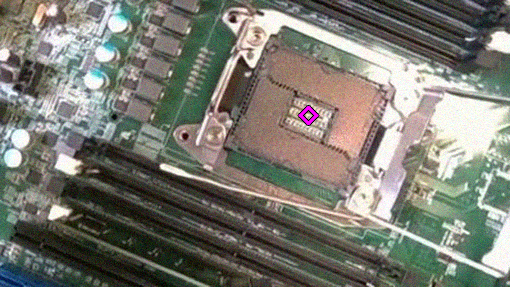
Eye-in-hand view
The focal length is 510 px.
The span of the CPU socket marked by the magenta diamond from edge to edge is 2.3 in.
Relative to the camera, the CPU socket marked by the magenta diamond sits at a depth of 8.7 in.
